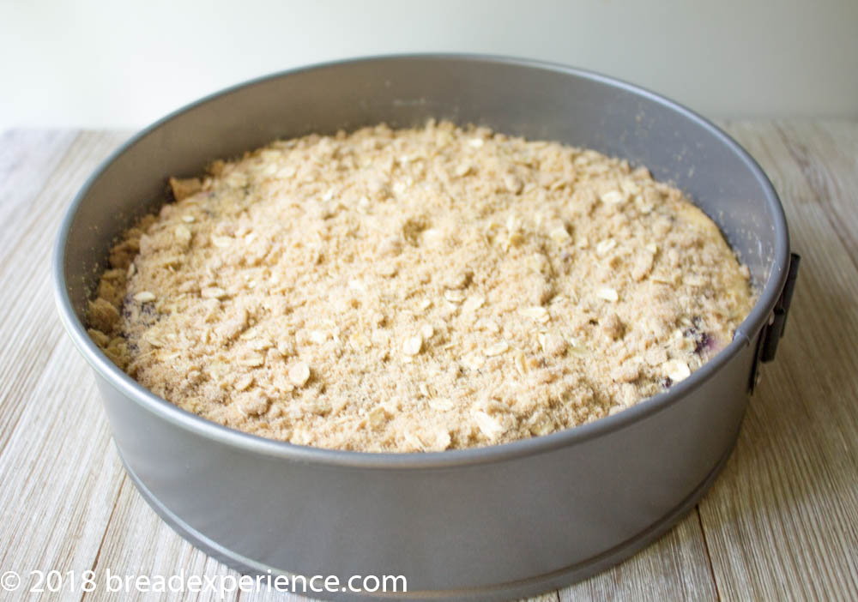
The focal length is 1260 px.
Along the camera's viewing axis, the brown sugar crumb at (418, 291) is 47.9 cm out.
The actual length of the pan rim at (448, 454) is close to 22.2 cm.
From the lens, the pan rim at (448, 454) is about 37.3 cm away.
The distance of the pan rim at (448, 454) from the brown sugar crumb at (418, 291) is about 11.7 cm.
